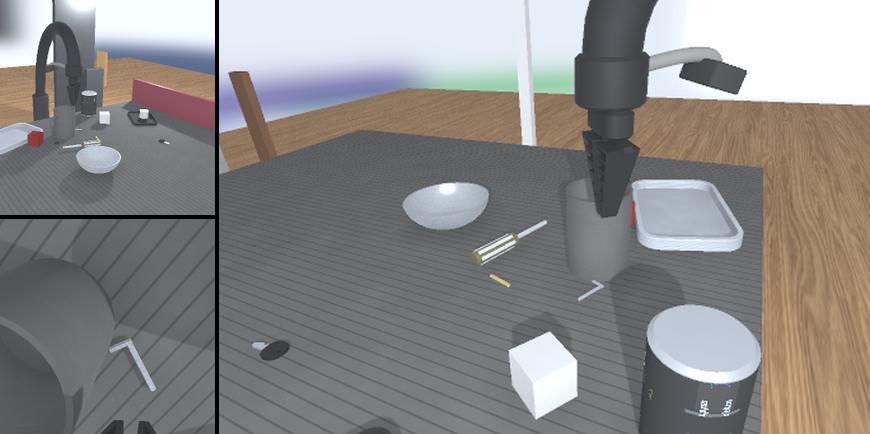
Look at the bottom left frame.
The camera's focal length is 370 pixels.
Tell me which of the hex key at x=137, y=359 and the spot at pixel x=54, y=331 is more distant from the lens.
The hex key at x=137, y=359.
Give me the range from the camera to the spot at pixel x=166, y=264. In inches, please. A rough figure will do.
9 in.
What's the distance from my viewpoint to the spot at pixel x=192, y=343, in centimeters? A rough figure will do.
25 cm.
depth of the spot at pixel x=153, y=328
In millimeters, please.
251 mm.
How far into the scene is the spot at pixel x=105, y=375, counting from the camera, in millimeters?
269 mm.
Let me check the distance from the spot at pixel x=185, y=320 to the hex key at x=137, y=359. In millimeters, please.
43 mm.
